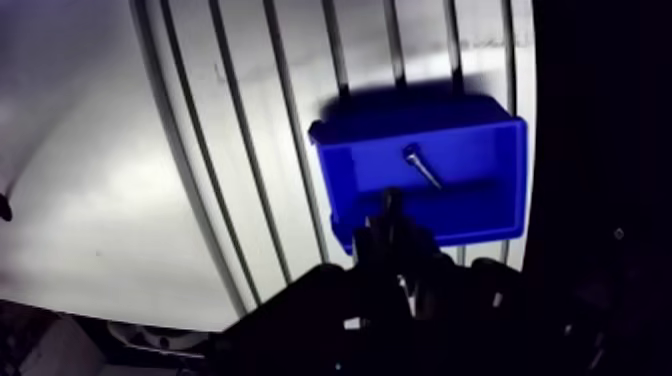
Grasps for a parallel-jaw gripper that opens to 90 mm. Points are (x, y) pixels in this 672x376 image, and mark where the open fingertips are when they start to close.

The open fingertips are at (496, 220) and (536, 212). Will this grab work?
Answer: No

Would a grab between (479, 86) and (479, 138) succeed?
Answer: Yes

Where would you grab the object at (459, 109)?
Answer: [[426, 95], [441, 141]]

